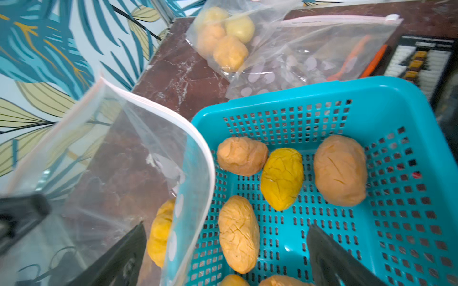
[request] Looking at this image, would you say the teal basket at pixel [396, 231] sits to the right of the gripper? Yes or no?
[reply] yes
[request] Horizontally, relative to the bag at pixel [231, 27], is the teal basket at pixel [396, 231] left or right in the picture?
[reply] right
[request] Is the teal basket at pixel [396, 231] positioned nearer to the camera than the bag at pixel [231, 27], or farther away from it? Answer with closer or farther.
[reply] closer
